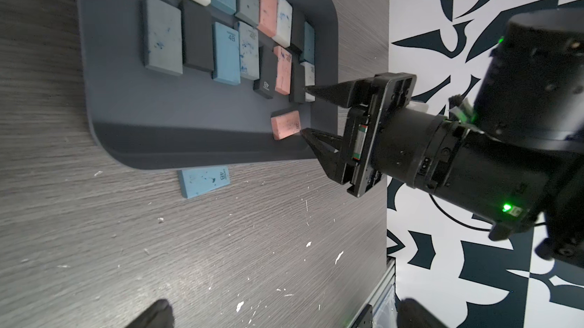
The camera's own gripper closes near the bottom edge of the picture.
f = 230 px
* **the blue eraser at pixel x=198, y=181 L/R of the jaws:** left
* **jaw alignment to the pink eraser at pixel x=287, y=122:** right by 0.9 cm, up by 1.9 cm
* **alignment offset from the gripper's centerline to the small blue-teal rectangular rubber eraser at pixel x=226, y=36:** left by 4.9 cm, up by 10.2 cm
